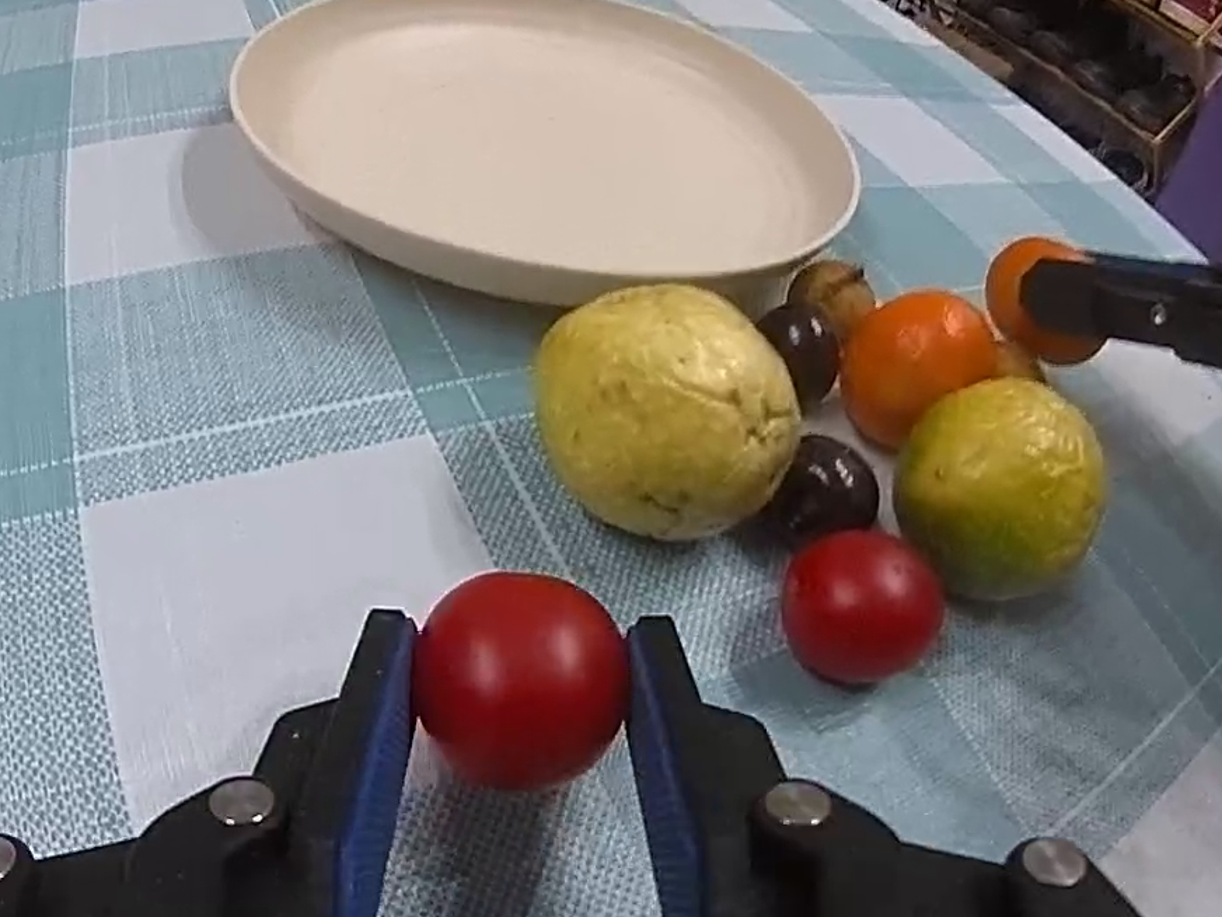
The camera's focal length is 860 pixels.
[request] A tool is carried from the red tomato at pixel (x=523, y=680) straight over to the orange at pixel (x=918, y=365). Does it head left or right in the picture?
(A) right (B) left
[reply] A
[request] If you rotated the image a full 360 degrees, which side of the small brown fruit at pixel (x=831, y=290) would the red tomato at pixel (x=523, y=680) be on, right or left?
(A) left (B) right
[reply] A
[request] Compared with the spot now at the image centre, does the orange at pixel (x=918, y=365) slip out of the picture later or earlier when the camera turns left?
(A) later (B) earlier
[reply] B
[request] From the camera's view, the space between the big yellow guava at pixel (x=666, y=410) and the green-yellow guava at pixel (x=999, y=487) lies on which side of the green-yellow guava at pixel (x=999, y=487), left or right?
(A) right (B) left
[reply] B
